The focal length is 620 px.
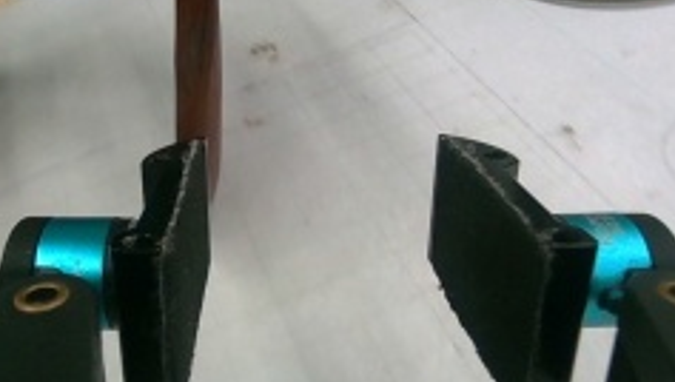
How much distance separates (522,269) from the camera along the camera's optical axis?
0.077 m

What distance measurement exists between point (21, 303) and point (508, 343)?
5.8 cm

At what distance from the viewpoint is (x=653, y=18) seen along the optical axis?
0.304 m

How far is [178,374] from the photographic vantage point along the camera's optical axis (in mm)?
77

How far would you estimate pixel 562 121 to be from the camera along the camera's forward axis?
0.269m

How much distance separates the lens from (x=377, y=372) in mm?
208

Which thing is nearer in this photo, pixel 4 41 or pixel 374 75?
pixel 374 75

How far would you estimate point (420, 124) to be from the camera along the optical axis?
0.279 m

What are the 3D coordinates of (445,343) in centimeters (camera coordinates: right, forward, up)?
(3.5, 21.1, -5.0)

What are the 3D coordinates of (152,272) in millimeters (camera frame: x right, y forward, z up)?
(-21, 70, -9)

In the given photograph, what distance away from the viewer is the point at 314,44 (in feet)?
1.078

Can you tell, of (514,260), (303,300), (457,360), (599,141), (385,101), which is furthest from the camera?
(385,101)

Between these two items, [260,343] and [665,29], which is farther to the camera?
[665,29]

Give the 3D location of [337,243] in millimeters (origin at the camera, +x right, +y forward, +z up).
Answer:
(-1, 243, -20)

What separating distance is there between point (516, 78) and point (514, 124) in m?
0.029

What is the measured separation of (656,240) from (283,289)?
16.5cm

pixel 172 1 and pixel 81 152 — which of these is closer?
pixel 81 152

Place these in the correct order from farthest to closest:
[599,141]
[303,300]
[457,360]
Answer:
[599,141] → [303,300] → [457,360]

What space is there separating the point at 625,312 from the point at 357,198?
18.5 centimetres

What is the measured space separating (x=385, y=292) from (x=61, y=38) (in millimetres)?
274

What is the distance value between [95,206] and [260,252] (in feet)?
0.283

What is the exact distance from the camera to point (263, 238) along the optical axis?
249 millimetres

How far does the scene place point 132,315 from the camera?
0.235 feet
